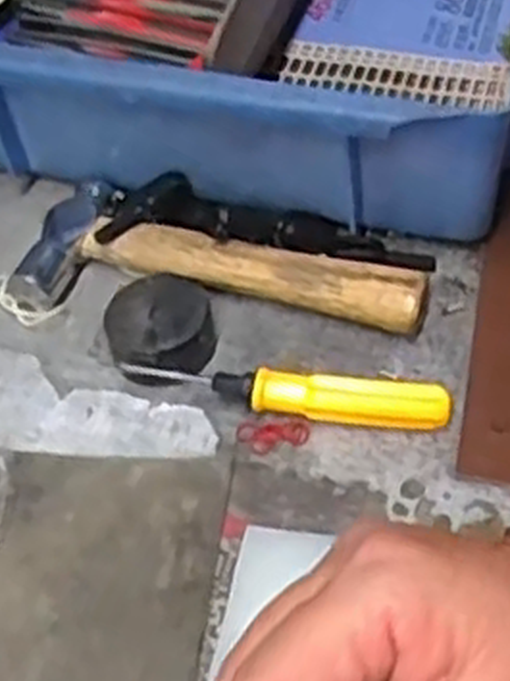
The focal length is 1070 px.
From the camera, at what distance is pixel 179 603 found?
35.7 centimetres

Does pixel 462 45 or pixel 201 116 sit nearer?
pixel 201 116

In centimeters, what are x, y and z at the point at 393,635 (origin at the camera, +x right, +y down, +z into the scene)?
(3.0, 6.2, 24.2)

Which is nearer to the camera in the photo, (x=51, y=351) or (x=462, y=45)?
(x=51, y=351)

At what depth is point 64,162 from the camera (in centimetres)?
46.6

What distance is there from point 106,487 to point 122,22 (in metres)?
0.24

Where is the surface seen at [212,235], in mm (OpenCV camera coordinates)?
(-17, -42, 435)

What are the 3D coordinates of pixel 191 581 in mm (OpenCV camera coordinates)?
(-19, 75, 362)

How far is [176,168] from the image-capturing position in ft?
1.47

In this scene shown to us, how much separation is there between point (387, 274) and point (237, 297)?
62mm

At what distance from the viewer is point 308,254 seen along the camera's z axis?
0.42m

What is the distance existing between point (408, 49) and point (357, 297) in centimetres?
17.5

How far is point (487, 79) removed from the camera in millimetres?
497

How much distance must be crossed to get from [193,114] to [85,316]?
0.09 meters

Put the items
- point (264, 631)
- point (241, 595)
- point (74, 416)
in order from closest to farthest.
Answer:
point (264, 631) < point (241, 595) < point (74, 416)

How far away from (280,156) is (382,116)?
57 mm

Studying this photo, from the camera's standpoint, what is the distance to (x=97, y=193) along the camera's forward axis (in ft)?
1.49

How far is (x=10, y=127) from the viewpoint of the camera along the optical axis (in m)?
0.45

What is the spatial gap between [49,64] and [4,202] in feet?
0.30

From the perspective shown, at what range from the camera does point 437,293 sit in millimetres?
426

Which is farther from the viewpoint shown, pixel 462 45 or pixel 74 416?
pixel 462 45

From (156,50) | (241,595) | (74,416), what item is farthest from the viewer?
(156,50)

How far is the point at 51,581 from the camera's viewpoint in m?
0.37
